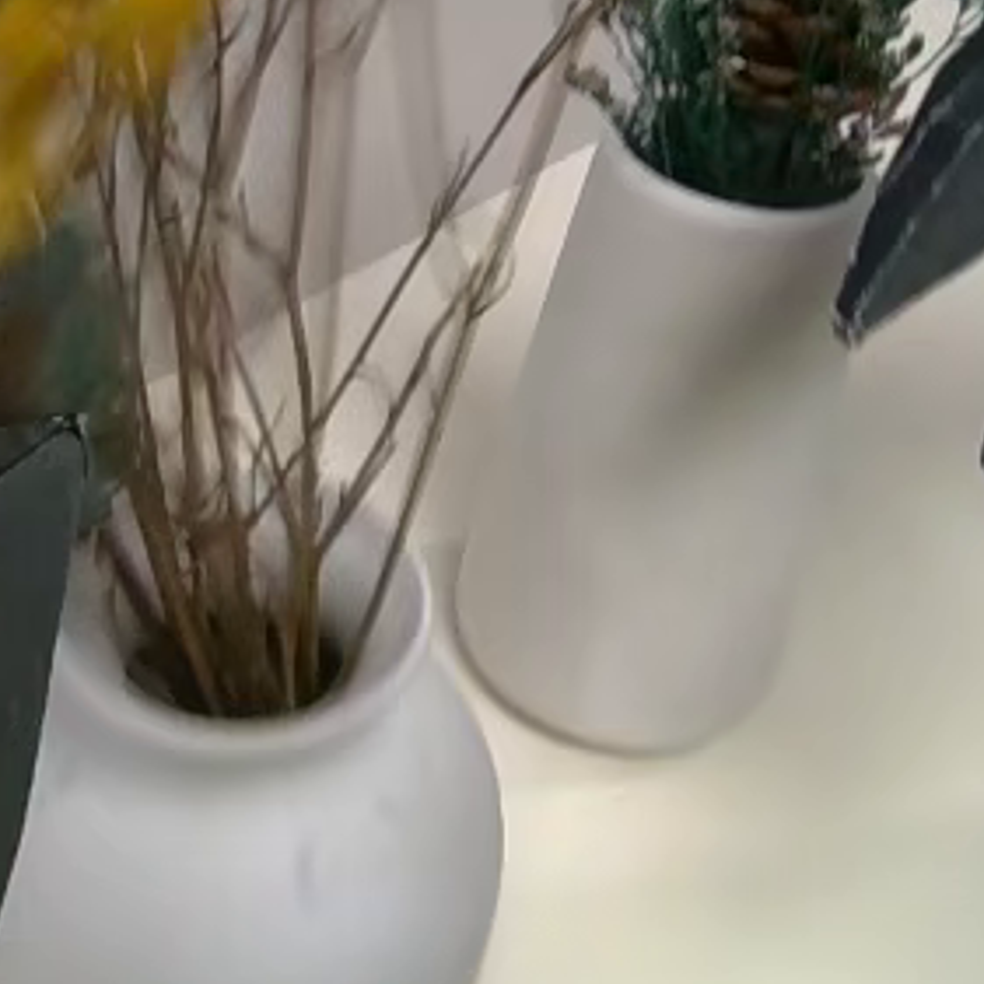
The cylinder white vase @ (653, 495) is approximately 71 mm in width.
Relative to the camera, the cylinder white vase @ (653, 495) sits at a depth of 280 mm.
